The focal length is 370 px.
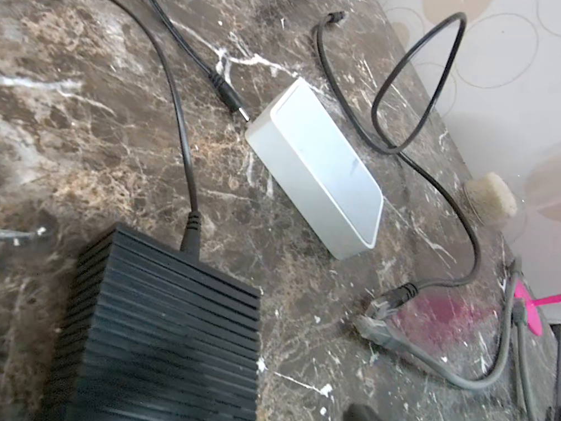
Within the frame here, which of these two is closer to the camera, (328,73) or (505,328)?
(328,73)

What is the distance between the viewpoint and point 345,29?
1.601 feet

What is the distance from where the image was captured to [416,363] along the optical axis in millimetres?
289

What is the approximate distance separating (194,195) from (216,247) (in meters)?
0.026

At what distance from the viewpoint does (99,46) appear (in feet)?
0.544

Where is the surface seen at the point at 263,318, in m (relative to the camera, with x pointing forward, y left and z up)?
(0.186, 0.010, -0.049)

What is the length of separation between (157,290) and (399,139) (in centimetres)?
40.9

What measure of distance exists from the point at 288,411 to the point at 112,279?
113 mm

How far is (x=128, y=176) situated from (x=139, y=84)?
52 millimetres

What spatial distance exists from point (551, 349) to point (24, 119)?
692 mm

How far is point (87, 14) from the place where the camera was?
0.168 meters

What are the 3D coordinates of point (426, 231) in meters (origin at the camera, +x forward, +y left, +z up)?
(0.416, -0.136, -0.019)

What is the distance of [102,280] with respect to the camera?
0.323 feet

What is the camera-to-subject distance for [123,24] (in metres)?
0.186

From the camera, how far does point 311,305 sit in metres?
0.221

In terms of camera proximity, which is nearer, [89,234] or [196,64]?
[89,234]

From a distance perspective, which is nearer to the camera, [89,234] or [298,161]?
[89,234]

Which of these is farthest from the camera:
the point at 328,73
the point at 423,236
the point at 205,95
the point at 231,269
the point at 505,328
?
the point at 505,328

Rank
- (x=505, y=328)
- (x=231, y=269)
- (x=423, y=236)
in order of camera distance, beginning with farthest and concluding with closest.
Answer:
(x=505, y=328) → (x=423, y=236) → (x=231, y=269)

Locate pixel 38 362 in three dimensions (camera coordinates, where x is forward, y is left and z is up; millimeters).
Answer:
(100, 73, -44)

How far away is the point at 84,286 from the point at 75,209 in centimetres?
3.4

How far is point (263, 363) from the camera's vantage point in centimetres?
17.5

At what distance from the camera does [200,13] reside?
9.79 inches
